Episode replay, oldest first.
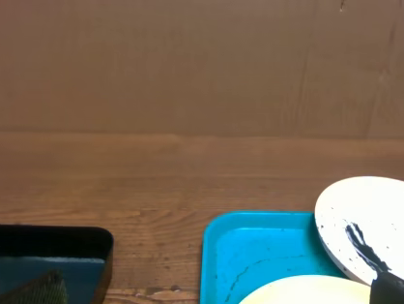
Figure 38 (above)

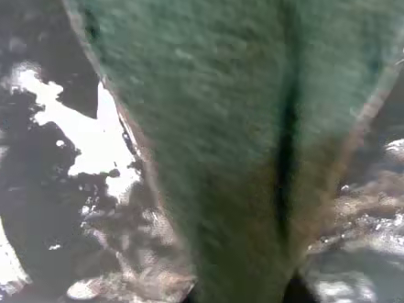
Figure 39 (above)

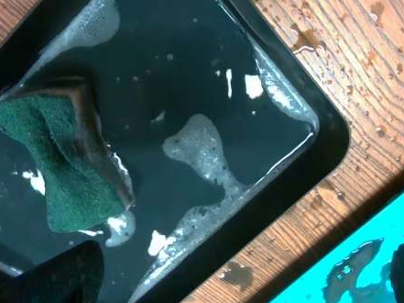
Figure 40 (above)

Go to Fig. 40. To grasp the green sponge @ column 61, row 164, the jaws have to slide left.
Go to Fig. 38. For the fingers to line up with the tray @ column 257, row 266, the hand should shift 4.0 cm to the right.
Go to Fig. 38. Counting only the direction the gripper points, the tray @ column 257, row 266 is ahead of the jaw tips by 17.5 cm.
